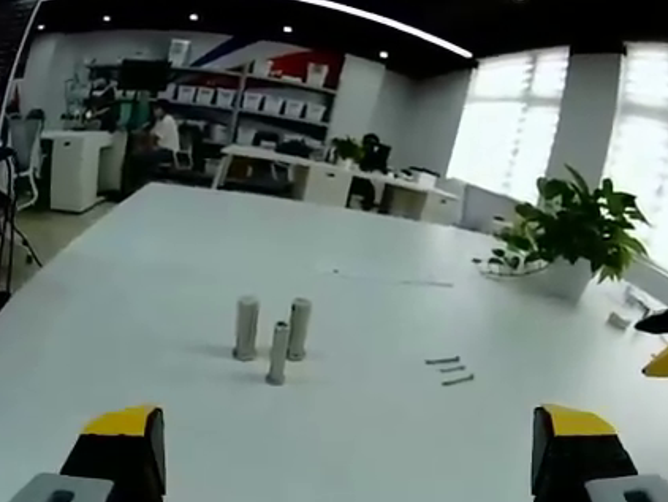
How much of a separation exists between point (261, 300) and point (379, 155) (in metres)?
3.65

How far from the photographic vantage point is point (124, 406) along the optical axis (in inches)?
8.38

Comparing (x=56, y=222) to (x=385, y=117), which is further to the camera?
(x=385, y=117)

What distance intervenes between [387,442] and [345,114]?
5614 mm

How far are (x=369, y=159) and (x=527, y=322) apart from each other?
3.45 m

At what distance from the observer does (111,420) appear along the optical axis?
0.255 ft

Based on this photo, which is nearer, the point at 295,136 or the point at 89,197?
the point at 89,197

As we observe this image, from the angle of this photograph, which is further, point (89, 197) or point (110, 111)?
point (110, 111)

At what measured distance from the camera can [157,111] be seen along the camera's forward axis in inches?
156.30

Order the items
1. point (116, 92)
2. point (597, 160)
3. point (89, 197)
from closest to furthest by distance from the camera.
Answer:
point (597, 160) → point (89, 197) → point (116, 92)

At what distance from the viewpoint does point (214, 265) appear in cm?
51.2

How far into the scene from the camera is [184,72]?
454.4 cm

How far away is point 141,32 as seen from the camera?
4.09 metres

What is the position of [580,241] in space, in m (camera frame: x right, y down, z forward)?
(0.638, -0.032, 0.701)

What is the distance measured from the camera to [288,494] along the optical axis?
18.4 centimetres

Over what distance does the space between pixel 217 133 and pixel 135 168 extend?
1692 millimetres

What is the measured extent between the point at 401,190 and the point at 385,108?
2411 millimetres

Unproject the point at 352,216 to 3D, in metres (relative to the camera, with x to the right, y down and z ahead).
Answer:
(0.060, -0.116, 1.106)

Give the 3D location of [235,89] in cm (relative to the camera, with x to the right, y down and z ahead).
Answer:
(-160.4, -262.1, 481.3)

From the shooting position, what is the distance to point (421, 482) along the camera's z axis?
21.0cm

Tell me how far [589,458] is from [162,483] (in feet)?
0.40

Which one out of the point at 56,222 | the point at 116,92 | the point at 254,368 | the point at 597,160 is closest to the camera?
the point at 254,368

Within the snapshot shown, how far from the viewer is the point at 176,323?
34.3 centimetres
